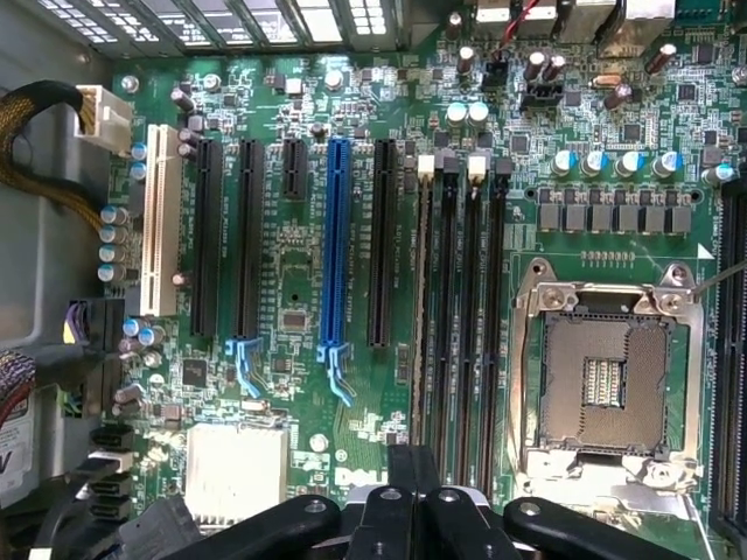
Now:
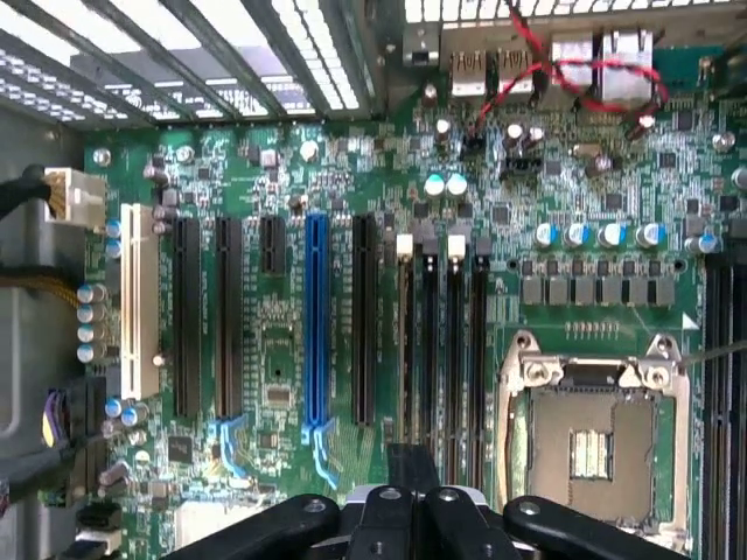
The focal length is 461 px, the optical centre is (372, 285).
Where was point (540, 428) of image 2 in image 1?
[554, 355]
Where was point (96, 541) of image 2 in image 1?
[108, 459]
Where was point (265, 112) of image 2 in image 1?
[293, 39]
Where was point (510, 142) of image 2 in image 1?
[532, 72]
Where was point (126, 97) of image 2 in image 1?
[159, 17]
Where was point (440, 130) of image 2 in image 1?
[464, 56]
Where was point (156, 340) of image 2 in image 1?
[176, 262]
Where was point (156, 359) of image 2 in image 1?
[176, 278]
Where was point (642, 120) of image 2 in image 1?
[663, 49]
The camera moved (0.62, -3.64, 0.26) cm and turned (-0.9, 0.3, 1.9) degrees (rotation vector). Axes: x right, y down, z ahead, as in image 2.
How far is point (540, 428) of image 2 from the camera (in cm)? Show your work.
Match in image 1: (554, 355)
Lens distortion: small
With the camera's turn undone = (554, 355) rotated by (0.9, -0.3, -1.9) degrees = (553, 341)
Parallax in y = 341 - 428 = -87 px
Pixels from centre = 341 - 285 = 56 px
Depth = (focal length * move down - pixels from centre * move ahead) / parallax = (461 * (-3.64) - 56 * 0.26) / (-87) = (-1678.04 - 14.56) / (-87) = -1692.6 / (-87) = 19.5 cm
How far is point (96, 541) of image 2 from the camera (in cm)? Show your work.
Match in image 1: (108, 459)
Lens distortion: small
With the camera's turn undone = (108, 459) rotated by (0.9, -0.3, -1.9) degrees = (112, 460)
Parallax in y = 460 - 541 = -81 px
Pixels from centre = 460 - 285 = 175 px
Depth = (focal length * move down - pixels from centre * move ahead) / parallax = (461 * (-3.64) - 175 * 0.26) / (-81) = (-1678.04 - 45.5) / (-81) = -1723.54 / (-81) = 21.3 cm
